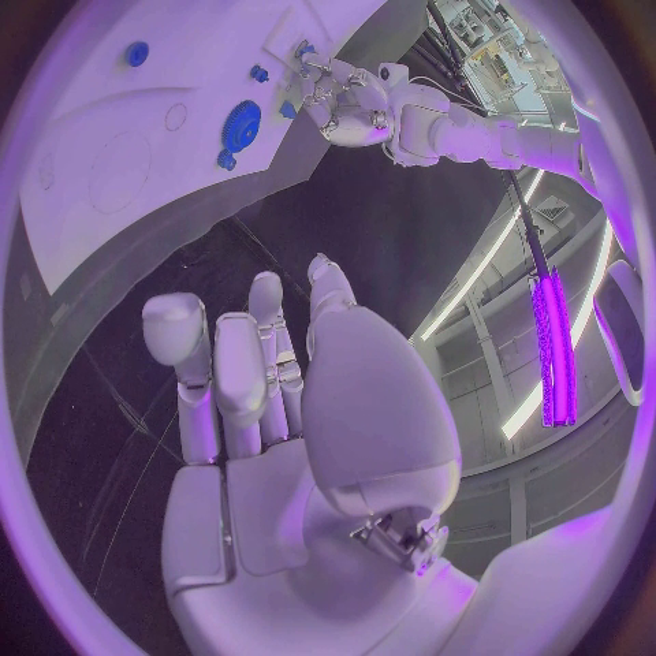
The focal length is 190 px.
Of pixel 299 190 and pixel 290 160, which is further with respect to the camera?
pixel 299 190

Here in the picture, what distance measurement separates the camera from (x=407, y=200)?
0.89 m

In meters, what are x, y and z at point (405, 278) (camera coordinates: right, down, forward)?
(0.531, -0.255, 1.100)

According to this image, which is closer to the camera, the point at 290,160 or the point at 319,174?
the point at 290,160

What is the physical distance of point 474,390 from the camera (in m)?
2.10

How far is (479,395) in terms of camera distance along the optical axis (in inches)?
79.51

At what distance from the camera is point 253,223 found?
84.9 centimetres

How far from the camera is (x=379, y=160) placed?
788 millimetres

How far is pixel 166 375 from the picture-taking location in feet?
1.64

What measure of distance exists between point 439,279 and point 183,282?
1.46 m

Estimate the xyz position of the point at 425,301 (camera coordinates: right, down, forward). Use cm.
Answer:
(73.5, -15.0, 119.0)

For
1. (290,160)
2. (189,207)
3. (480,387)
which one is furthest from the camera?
(480,387)

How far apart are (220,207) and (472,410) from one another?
310.6 centimetres

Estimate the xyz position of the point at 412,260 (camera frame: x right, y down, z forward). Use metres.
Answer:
(0.562, -0.338, 1.050)

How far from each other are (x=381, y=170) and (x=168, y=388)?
1.23 meters

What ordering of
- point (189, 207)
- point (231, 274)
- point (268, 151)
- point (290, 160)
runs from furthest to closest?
point (231, 274), point (290, 160), point (268, 151), point (189, 207)

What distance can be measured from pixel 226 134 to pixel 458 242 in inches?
54.59

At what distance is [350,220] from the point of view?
923 mm

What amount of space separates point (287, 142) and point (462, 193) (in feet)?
3.91

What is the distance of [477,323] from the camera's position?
2.07 meters

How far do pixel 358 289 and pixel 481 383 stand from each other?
2443 millimetres

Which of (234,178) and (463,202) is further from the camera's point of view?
(463,202)

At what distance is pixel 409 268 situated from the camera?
1.07m
